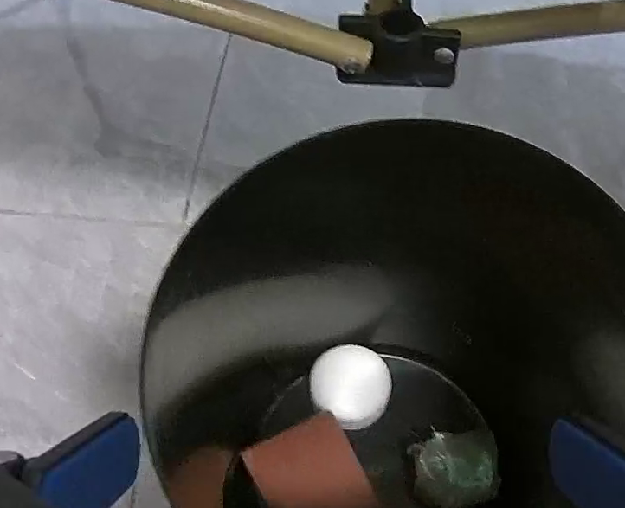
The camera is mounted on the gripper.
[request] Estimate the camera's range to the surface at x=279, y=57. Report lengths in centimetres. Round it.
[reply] 68 centimetres
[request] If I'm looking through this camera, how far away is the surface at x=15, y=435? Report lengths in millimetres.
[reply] 490 millimetres
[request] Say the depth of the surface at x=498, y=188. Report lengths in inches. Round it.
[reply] 12 inches
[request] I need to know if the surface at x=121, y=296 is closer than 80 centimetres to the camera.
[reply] Yes
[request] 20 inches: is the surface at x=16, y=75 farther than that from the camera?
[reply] Yes
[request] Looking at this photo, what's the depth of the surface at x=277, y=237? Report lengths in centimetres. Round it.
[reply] 32 centimetres
